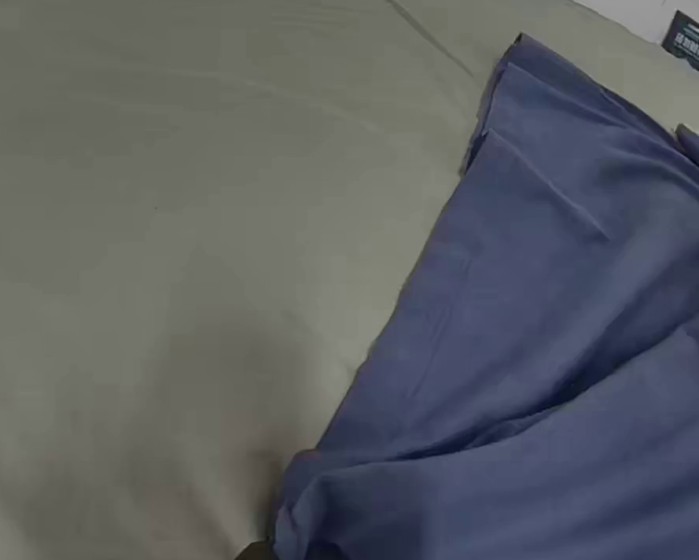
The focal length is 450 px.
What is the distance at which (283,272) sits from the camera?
16.4 centimetres

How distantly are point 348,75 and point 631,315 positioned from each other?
21.2 cm

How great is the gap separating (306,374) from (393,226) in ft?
0.259

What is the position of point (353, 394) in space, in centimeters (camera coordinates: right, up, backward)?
(0.2, -3.7, -14.2)

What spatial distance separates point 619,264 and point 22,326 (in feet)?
0.880

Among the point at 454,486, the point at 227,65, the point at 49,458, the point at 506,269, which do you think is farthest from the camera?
the point at 227,65

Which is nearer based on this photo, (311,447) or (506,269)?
(311,447)

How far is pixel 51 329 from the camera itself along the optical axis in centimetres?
13.2

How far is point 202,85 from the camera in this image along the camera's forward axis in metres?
0.237

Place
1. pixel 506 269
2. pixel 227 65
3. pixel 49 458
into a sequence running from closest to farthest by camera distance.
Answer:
pixel 49 458, pixel 506 269, pixel 227 65

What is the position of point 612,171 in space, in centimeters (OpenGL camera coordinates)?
(17.4, 7.8, -26.4)

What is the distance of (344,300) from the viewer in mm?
162

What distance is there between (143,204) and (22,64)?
0.208 meters

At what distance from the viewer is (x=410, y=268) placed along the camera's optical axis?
0.584 ft

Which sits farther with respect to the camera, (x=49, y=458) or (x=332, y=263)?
(x=332, y=263)

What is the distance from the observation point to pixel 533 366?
0.550 feet

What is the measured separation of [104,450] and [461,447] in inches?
4.62

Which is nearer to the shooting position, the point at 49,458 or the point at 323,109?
the point at 49,458

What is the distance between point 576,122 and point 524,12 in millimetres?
377

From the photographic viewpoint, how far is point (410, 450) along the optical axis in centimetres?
13.7

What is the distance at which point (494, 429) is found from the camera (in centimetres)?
15.0

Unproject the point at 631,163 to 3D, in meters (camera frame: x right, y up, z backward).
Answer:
(0.199, 0.089, -0.275)

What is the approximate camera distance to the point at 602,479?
0.486 ft
